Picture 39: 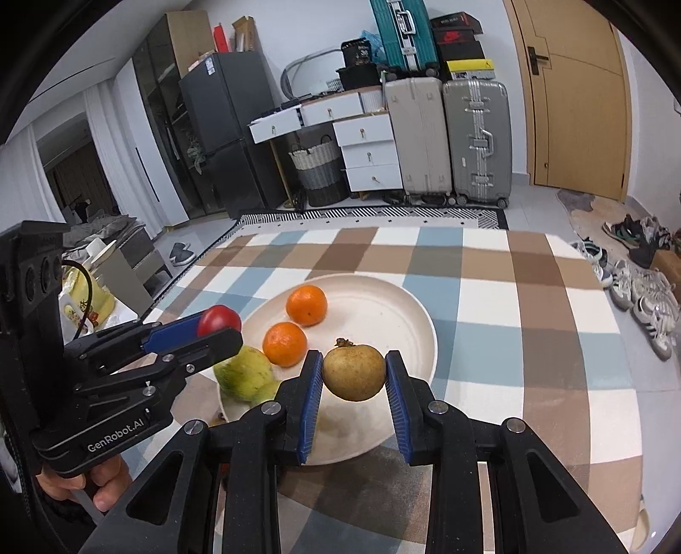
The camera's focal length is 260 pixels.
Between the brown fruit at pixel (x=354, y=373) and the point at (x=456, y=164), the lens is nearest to the brown fruit at pixel (x=354, y=373).
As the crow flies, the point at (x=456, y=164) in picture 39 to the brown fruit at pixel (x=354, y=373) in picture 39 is 1.45 m.
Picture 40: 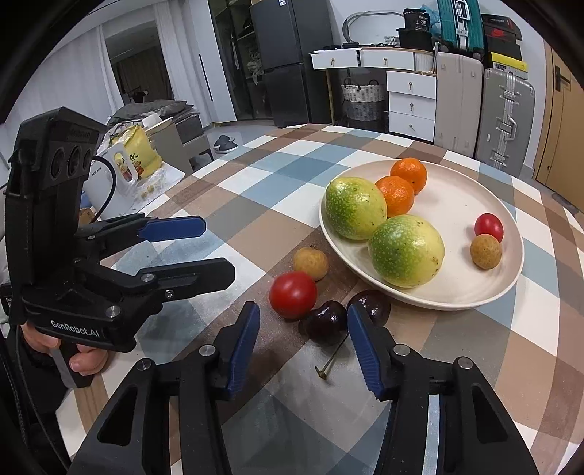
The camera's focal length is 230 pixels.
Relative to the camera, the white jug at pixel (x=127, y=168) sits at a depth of 0.54 m.
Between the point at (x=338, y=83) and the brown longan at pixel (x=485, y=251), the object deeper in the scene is the point at (x=338, y=83).
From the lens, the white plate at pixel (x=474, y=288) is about 0.13 m away.
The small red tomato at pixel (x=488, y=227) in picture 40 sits 0.14 m from the camera.
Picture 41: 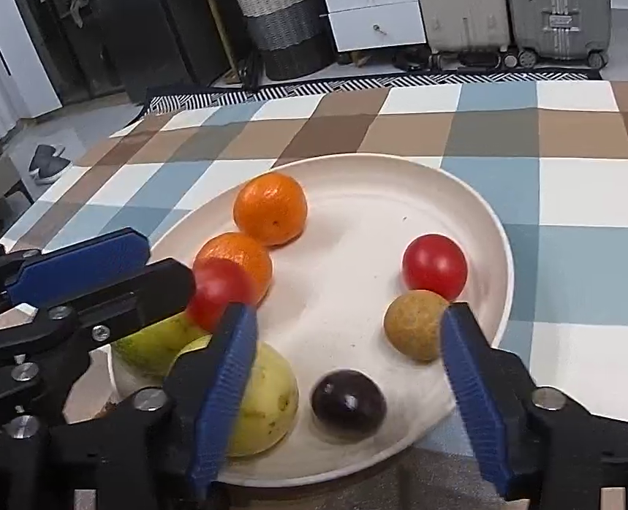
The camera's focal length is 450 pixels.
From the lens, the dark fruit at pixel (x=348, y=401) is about 0.15 m away.
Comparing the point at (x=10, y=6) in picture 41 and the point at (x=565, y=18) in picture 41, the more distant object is the point at (x=10, y=6) in picture 41.
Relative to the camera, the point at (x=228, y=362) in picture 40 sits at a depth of 0.07 m.
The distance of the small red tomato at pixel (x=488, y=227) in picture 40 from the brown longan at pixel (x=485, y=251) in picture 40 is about 0.03 m.
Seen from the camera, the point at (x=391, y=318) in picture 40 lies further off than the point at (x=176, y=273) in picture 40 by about 0.04 m.
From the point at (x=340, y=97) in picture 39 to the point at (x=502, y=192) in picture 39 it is 1.05 m.
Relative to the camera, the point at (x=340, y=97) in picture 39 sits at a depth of 1.16 m.
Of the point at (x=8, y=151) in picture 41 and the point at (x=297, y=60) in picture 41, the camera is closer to the point at (x=297, y=60) in picture 41.
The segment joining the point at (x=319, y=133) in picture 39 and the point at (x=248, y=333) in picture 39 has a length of 2.04 m.
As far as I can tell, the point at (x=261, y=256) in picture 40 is 0.20 m from the camera.
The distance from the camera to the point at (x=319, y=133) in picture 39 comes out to 1.79 m.
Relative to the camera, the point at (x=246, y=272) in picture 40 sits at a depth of 0.19 m.
